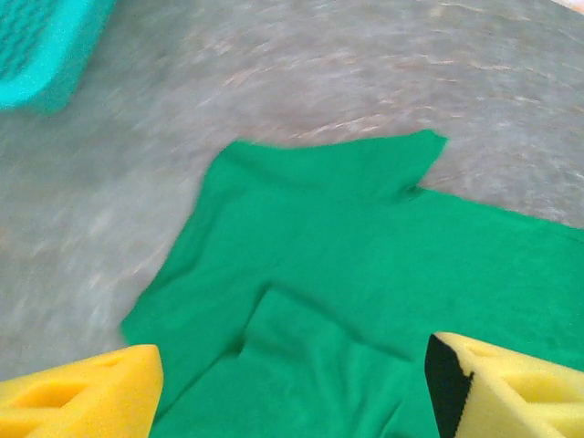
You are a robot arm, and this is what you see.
The straight-line distance between the gripper tips and the green cloth at (295, 303) is 22.0 cm.
